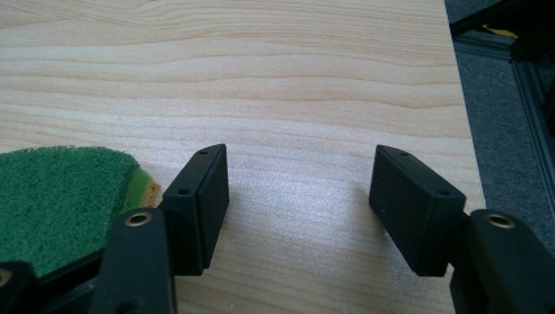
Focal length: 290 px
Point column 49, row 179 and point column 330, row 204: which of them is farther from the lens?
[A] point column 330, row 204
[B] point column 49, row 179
A
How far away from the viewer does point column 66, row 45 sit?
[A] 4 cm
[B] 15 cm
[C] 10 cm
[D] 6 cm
B
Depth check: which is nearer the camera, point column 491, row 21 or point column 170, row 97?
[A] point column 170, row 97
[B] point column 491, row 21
A
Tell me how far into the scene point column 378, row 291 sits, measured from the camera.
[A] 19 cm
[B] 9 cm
B
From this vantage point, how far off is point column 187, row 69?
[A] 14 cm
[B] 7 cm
A
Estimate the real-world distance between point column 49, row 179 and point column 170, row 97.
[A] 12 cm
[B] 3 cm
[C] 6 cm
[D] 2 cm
C
